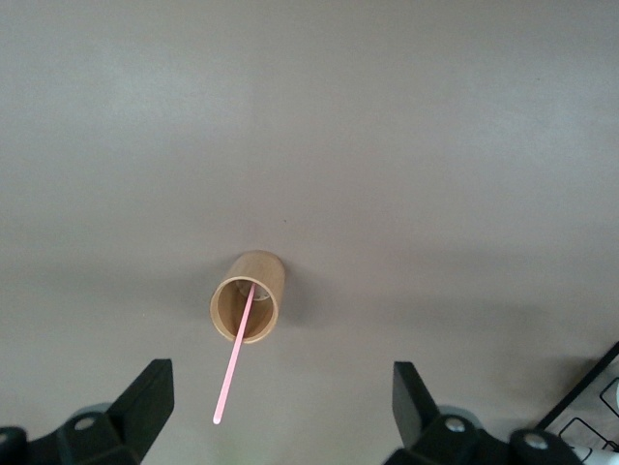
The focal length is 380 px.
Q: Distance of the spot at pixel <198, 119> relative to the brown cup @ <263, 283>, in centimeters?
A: 24.7 cm
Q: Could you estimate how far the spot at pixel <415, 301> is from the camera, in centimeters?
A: 56.0 cm
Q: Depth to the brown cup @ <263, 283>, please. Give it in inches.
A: 17.3 in
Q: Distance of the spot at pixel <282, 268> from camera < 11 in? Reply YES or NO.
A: NO
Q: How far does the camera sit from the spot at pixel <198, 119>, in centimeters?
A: 51.2 cm
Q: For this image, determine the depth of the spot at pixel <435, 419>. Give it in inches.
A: 4.3 in
